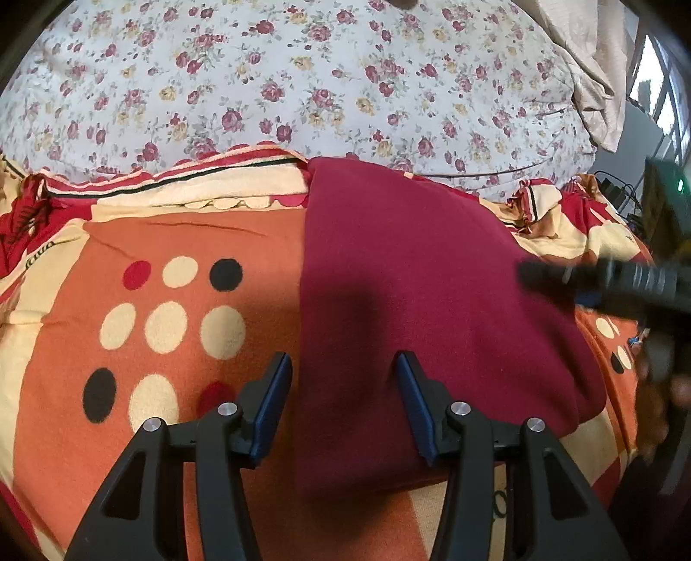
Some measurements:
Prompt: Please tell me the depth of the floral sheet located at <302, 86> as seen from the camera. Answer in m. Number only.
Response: 0.255

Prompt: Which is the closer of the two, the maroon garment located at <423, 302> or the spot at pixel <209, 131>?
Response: maroon garment located at <423, 302>

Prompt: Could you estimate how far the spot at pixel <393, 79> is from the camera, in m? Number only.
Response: 0.282

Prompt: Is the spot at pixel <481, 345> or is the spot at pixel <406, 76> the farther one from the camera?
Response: spot at pixel <406, 76>

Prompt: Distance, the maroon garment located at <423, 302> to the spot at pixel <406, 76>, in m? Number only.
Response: 0.349

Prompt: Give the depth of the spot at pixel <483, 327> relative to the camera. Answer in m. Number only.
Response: 0.139

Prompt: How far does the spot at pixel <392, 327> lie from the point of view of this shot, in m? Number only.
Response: 0.133

